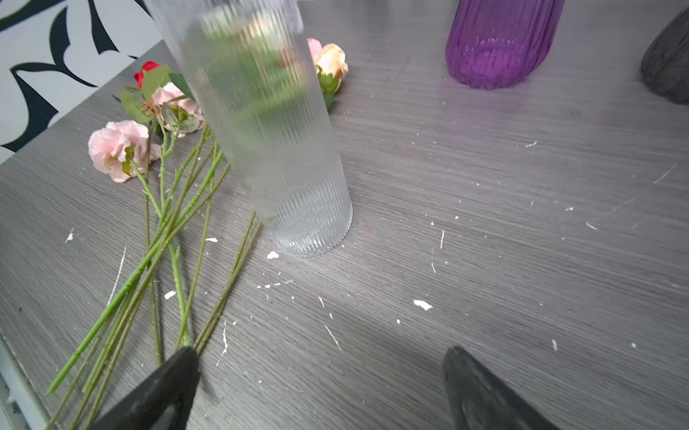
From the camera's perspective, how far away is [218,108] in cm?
13.4

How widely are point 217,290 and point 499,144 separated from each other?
31.1 cm

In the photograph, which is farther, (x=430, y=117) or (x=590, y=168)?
(x=430, y=117)

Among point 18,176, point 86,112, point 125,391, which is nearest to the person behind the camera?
point 125,391

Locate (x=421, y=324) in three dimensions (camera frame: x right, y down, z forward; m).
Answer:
(0.056, 0.077, 0.196)

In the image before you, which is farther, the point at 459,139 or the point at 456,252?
the point at 459,139

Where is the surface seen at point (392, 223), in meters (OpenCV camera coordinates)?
(0.043, 0.008, 0.244)

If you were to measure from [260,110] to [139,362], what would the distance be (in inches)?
8.97

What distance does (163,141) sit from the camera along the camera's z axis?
35.3cm

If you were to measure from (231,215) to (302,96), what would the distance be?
17.7 centimetres

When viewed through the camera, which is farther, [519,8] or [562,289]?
[519,8]

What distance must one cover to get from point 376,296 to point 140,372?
207 millimetres

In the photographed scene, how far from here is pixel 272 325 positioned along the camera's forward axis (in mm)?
209

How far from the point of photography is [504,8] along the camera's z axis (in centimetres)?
26.4

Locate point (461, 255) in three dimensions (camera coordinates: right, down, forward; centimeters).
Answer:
(9.5, 3.2, 22.0)

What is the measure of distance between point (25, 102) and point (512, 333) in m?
0.864

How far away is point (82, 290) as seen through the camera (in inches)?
9.96

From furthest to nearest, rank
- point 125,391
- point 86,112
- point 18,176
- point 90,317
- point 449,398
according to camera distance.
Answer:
point 86,112
point 18,176
point 90,317
point 125,391
point 449,398

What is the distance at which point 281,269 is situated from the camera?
0.235m

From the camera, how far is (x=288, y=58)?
0.132m

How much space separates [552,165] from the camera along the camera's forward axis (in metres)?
0.254

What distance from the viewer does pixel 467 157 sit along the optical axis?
0.273m

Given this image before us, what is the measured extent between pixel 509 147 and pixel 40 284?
20.92 inches
